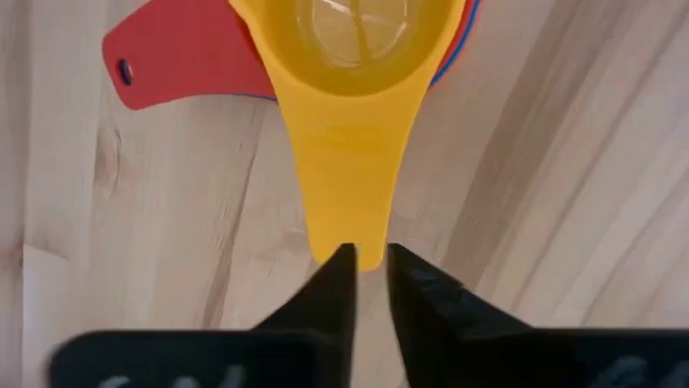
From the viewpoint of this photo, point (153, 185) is 20.1 centimetres away.
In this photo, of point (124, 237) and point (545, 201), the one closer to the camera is point (545, 201).
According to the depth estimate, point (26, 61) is 18.9 centimetres from the camera.
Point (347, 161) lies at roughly 10.4 centimetres from the camera.
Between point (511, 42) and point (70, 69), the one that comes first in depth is point (511, 42).
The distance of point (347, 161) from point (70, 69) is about 18.0 centimetres.
